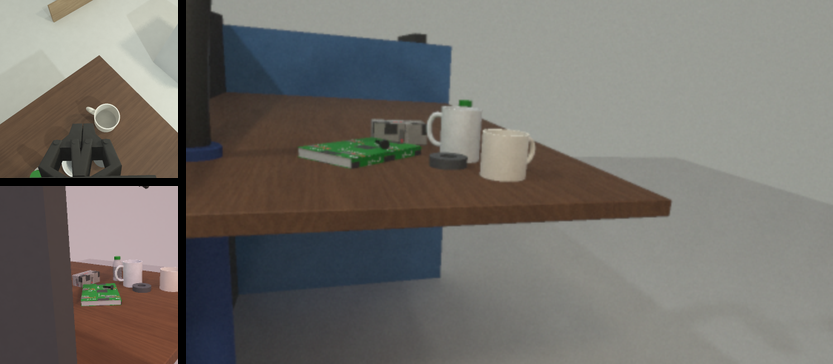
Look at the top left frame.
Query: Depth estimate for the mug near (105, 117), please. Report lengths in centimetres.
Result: It's roughly 53 centimetres from the lens.
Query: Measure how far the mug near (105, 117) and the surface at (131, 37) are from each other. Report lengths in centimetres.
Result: It comes to 155 centimetres.
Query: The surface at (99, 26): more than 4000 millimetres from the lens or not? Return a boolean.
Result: false
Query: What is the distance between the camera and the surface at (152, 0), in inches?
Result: The surface at (152, 0) sits about 80 inches away.
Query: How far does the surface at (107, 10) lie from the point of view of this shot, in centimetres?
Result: Roughly 200 centimetres.
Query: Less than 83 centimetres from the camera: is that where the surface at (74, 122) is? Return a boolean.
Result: true
